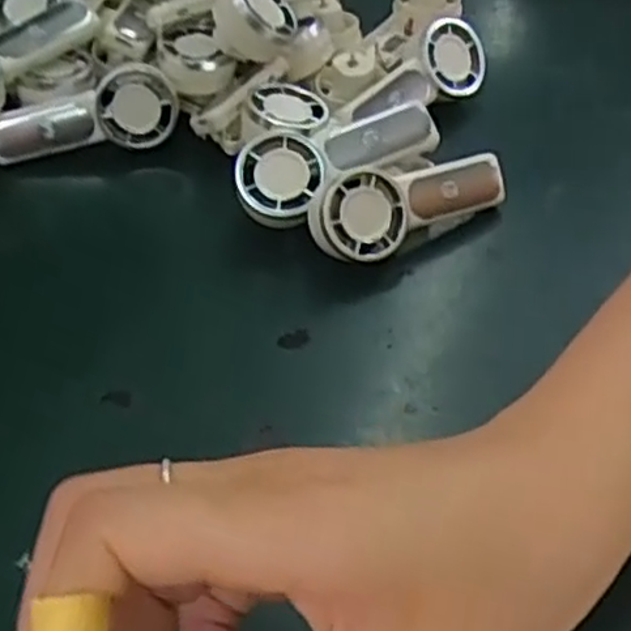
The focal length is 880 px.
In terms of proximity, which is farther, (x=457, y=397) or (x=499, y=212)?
(x=499, y=212)

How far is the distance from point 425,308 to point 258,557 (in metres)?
0.212

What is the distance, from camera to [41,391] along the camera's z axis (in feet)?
1.116

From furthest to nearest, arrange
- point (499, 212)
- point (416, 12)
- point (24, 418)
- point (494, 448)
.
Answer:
point (416, 12) > point (499, 212) > point (24, 418) > point (494, 448)

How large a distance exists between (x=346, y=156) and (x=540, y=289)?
0.105 metres

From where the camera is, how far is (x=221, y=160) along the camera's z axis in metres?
0.431

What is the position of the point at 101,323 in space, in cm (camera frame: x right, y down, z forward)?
(-8.9, 0.3, 36.8)

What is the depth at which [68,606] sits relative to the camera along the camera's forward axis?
6.62 inches

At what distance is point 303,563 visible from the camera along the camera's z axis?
16.9 centimetres

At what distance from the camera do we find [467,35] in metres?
0.449

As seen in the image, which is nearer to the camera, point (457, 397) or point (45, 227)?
point (457, 397)

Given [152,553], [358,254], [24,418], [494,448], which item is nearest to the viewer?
[152,553]

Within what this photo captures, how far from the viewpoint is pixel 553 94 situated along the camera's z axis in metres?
0.472

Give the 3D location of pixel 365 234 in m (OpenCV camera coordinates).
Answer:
(0.021, -0.034, 0.363)

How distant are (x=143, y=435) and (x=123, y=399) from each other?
2.0cm

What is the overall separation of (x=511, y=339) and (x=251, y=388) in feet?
0.368

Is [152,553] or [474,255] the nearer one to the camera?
[152,553]

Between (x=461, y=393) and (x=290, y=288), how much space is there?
0.293 ft

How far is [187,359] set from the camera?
35.2cm

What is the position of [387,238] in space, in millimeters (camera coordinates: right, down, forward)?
(31, -33, 372)

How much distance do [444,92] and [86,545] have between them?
1.099 feet

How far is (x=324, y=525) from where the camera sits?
0.173 m

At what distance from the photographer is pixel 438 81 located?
441 mm
